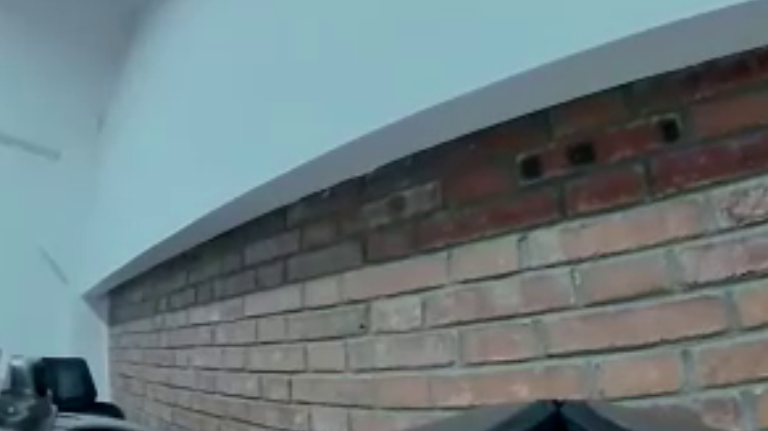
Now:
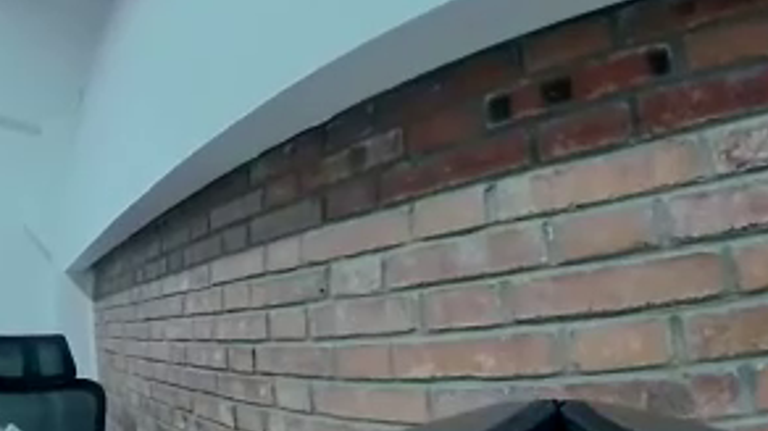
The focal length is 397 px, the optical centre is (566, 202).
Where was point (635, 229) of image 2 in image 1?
[651, 276]
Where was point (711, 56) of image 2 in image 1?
[714, 126]
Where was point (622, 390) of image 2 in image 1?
[640, 413]
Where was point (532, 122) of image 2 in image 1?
[559, 181]
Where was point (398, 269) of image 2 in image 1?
[437, 308]
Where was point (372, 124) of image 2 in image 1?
[410, 177]
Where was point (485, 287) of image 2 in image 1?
[519, 325]
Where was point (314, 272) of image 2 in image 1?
[354, 309]
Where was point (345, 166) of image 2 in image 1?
[385, 214]
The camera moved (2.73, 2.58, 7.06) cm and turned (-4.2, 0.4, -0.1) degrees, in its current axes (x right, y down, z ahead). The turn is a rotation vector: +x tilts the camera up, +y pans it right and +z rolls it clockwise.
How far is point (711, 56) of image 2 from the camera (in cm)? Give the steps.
Match in image 1: (714, 126)
Lens distortion: too large to triangulate
Depth by eye ≈ 39.8 cm
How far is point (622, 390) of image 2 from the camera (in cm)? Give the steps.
Match in image 1: (640, 413)
Lens distortion: too large to triangulate
Depth by eye ≈ 37.6 cm
